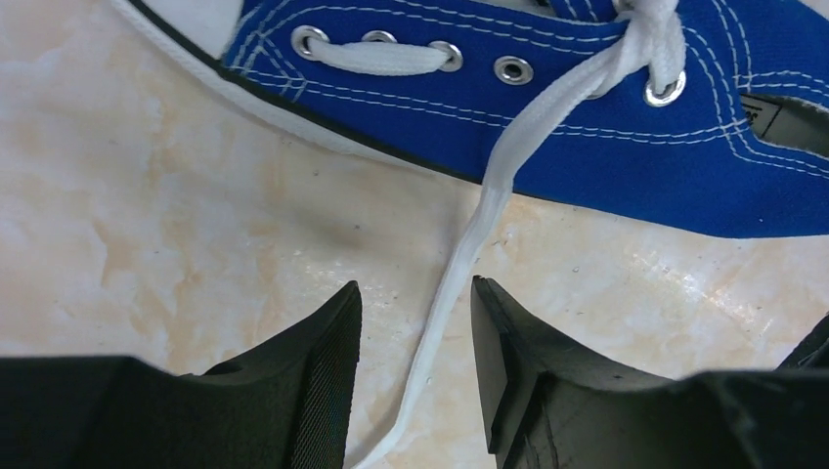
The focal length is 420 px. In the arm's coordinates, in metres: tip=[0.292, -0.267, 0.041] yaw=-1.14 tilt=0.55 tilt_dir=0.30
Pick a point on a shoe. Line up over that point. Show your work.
Shoe: at (587, 117)
Going straight down, the gripper lands at: (416, 261)
Offset right in the picture: about 0.039 m
Offset up in the picture: about 0.060 m
Picture right, in the arm's axes = (cos(yaw), sin(yaw)) = (cos(-1.14), sin(-1.14)) = (0.418, -0.909)
Picture up, in the arm's axes = (-sin(yaw), cos(yaw)) = (0.909, 0.418)
Move = offset right * picture right + offset up * picture up = 0.039 * (0.418, -0.909) + 0.060 * (0.909, 0.418) = (0.071, -0.010) m
Goal = tip + move = (0.292, -0.267) + (0.071, -0.010) = (0.363, -0.277) m
Distance to move = sqrt(0.071^2 + (-0.010)^2) = 0.072 m
Lined up before moving (within 0.02 m)? 0.072 >= 0.02, so no
